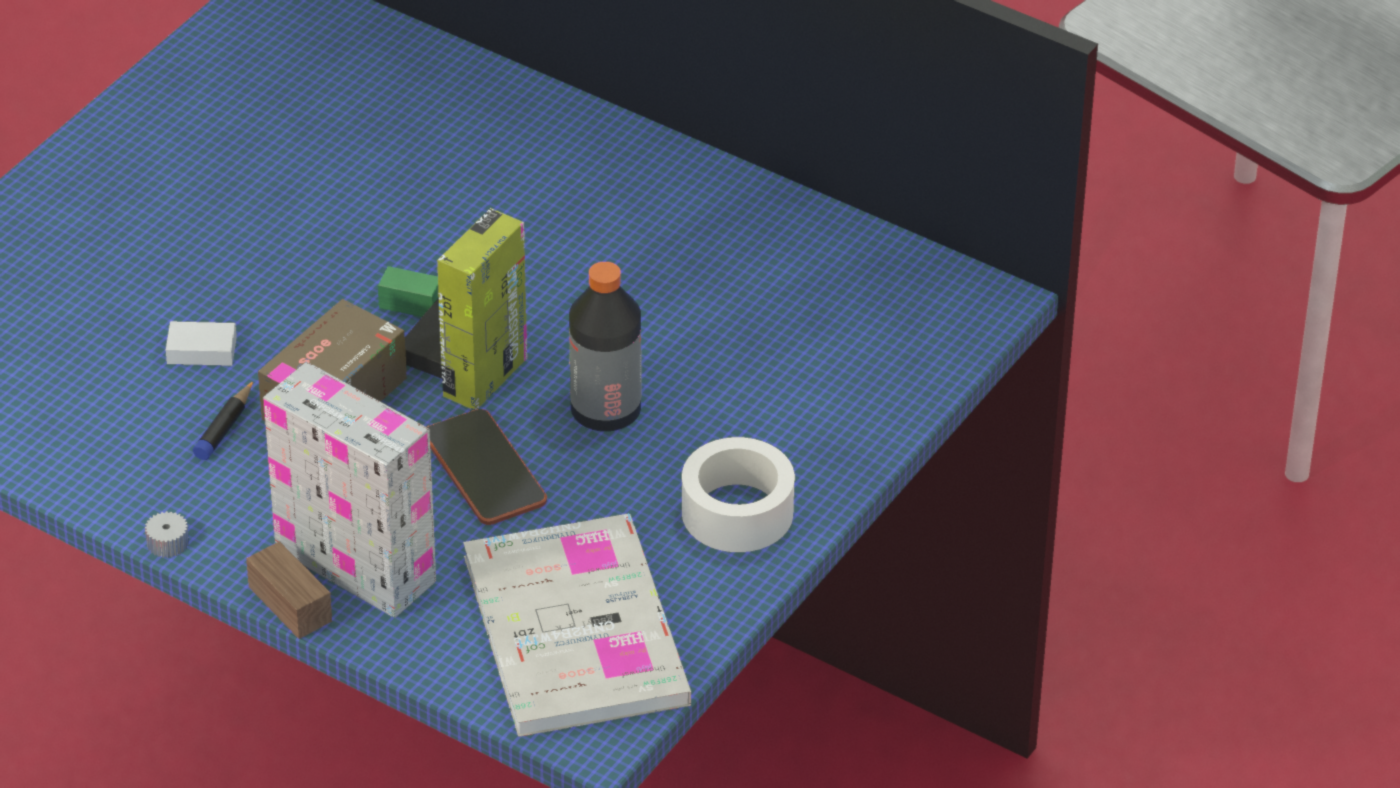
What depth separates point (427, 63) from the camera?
15.811ft

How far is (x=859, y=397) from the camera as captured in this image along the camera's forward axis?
14.604 feet

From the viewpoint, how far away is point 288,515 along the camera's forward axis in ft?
13.924

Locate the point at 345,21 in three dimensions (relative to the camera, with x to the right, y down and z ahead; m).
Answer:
(-0.380, -0.399, 4.869)

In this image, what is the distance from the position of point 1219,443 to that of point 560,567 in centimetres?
137.3

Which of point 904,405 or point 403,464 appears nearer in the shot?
point 403,464

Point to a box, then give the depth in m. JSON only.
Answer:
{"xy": [201, 343], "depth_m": 4.470}

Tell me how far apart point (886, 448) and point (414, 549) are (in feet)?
1.623

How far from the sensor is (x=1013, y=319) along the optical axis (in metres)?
4.535

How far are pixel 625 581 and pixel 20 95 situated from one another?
1.884 m

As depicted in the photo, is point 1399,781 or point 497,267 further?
point 1399,781

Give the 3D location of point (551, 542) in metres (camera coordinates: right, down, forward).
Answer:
(-0.140, 0.140, 4.276)

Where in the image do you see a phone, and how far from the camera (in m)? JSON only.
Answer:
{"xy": [485, 467], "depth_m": 4.364}

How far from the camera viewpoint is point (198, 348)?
4.465 metres

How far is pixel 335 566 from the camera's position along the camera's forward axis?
4243 millimetres

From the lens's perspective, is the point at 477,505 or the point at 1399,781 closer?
the point at 477,505

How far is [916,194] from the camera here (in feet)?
15.067

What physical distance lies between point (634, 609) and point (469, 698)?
0.179m

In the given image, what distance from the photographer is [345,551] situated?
13.835 feet
